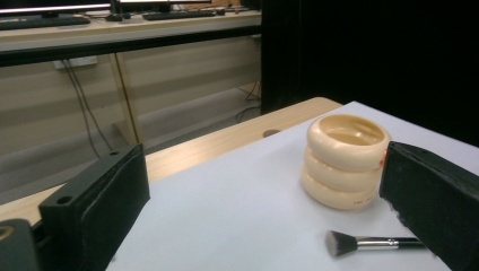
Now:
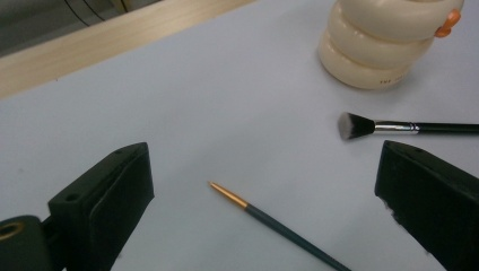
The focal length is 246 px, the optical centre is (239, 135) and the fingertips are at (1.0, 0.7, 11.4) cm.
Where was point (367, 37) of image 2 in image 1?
[334, 169]
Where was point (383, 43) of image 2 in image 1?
[347, 173]
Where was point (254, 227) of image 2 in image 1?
out of view
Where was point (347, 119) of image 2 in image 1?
[331, 236]
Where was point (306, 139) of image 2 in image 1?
[299, 257]
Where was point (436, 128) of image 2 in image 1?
[413, 242]
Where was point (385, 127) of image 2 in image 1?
[367, 242]
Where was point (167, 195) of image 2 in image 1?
out of view
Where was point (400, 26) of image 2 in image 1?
[354, 161]
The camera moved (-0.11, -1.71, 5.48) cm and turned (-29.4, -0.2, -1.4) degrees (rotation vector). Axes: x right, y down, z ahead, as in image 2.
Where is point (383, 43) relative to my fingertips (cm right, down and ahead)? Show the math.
Match in image 1: (347, 173)
Lens distortion: small
With the camera's turn undone = (347, 173) rotated by (29.4, 0.2, 1.4) degrees = (354, 45)
Shift in x = 354 - 383 = -29 px
Pixels from centre = 354 - 239 = 115 px
Depth = (focal length * move right - pixels from centre * move ahead) / shift = (246 * (-0.11) - 115 * 5.48) / (-29) = (-27.06 - 630.2) / (-29) = -657.26 / (-29) = 22.7 cm
Right of the camera ≈ 13.4 cm
Down from the camera ≈ -8.6 cm
Offset = (right, down, depth) - fingertips = (13.4, -8.6, 22.7) - (1.0, 0.7, 11.4) = (12.4, -9.3, 11.3) cm
Would the fingertips close on that exact spot? no
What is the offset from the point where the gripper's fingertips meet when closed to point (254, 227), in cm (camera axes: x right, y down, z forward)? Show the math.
Match in image 1: out of view, so can't triangulate
Depth by eye ≈ 20.0 cm
Right of the camera = (x - centre x) * depth / focal length = (254 - 239) * 20.0 / 246 = 1.2 cm
Down from the camera = (y - centre y) * depth / focal length = (227 - 135) * 20.0 / 246 = 7.5 cm
Offset = (right, down, depth) - fingertips = (1.2, 7.5, 20.0) - (1.0, 0.7, 11.4) = (0.2, 6.8, 8.6) cm
Would the fingertips close on that exact spot? no
